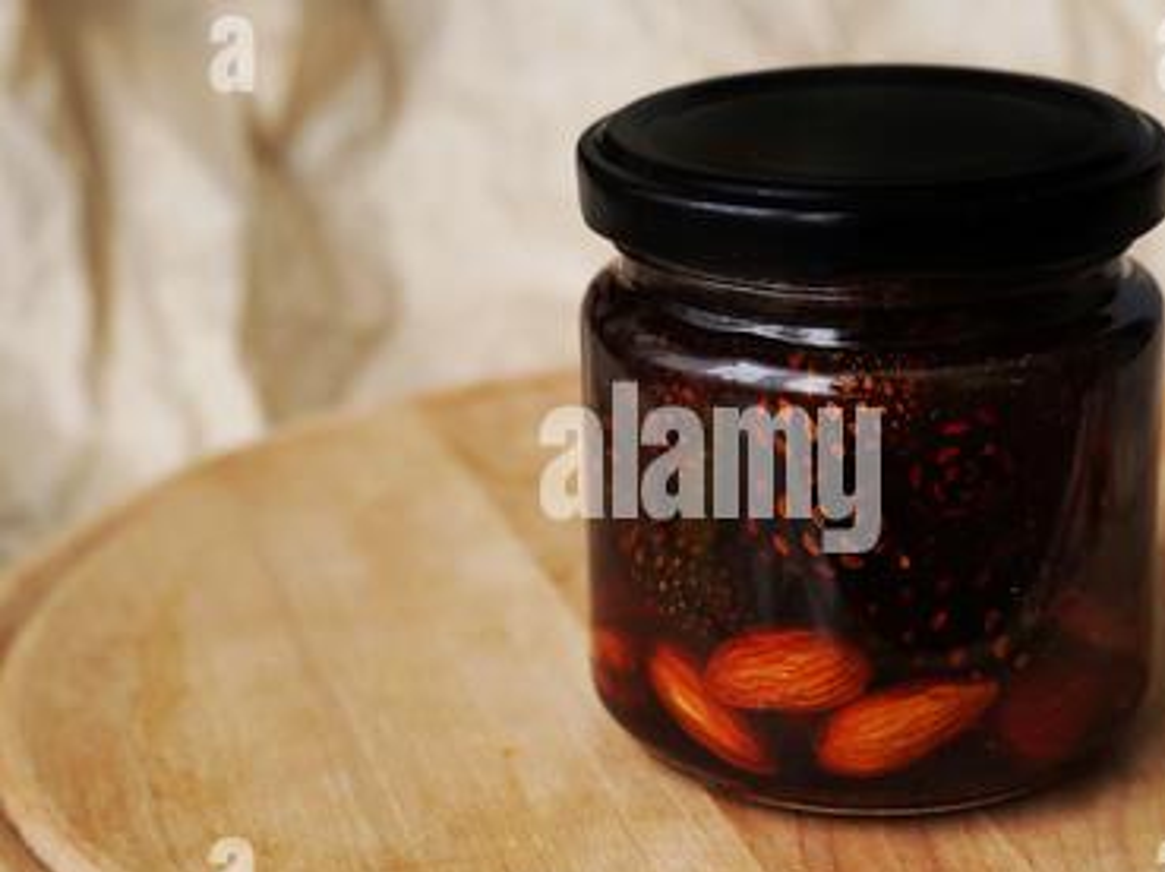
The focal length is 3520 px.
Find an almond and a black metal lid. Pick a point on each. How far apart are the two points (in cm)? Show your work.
Almond: at (901, 725), depth ≈ 41.6 cm
Black metal lid: at (876, 175), depth ≈ 40.1 cm
Offset across the image ≈ 6.4 cm
Depth offset = 41.6 − 40.1 = 1.5 cm
Straight-line distance = √(offset across the image² + depth offset²) = √(6.4² + 1.5²) = 6.6 cm
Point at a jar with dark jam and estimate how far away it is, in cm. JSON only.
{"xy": [876, 428], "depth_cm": 40.3}
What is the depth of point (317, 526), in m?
0.526
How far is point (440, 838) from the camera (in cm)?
43.1
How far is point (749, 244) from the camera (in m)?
0.398
